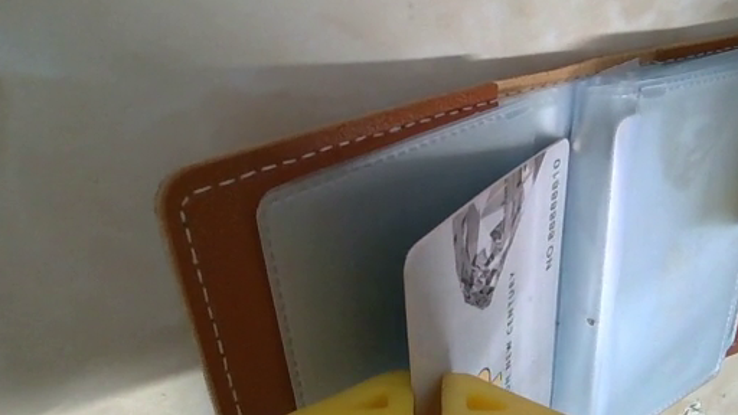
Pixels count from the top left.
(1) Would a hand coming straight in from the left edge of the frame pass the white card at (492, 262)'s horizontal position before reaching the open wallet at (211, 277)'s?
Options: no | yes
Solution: no
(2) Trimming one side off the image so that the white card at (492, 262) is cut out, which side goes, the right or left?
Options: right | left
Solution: right
